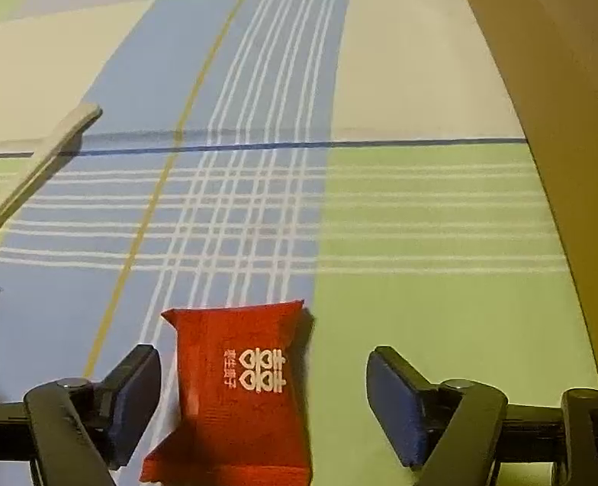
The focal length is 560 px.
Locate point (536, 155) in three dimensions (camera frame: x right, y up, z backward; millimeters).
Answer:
(105, 37, -234)

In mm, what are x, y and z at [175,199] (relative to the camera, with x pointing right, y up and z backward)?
(-54, 19, -247)

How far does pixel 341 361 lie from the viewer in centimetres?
18.6

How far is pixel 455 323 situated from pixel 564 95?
0.09 m

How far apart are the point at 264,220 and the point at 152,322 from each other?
63 mm

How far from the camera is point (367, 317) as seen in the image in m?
0.20

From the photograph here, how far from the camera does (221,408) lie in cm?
15.9

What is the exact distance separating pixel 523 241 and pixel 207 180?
0.451ft

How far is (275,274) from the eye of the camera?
0.21m

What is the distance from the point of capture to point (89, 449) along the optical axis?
0.07m

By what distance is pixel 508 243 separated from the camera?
213 millimetres

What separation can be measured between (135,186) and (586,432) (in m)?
0.22

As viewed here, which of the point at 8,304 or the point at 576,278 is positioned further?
the point at 8,304

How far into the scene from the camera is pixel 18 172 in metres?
0.27

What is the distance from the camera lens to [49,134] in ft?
0.94

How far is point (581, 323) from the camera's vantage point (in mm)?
185

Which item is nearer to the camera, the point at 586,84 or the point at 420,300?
the point at 586,84

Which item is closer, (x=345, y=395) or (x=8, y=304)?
(x=345, y=395)

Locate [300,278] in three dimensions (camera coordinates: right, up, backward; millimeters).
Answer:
(1, -13, -211)

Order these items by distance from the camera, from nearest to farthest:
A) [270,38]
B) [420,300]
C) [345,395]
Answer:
[345,395], [420,300], [270,38]

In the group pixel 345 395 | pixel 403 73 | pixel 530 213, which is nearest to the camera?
pixel 345 395

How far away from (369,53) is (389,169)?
0.10m

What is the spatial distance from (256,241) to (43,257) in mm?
94
